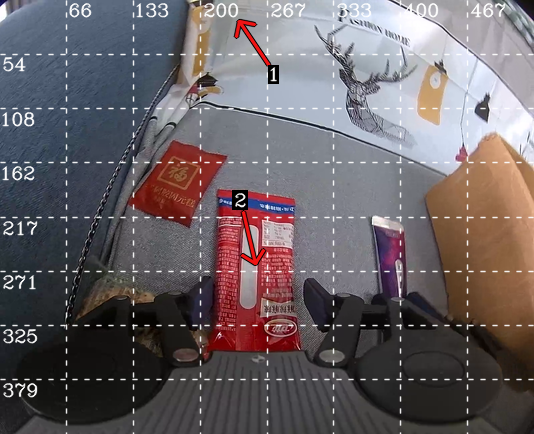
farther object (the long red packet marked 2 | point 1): Point 1.
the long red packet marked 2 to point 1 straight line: 34cm.
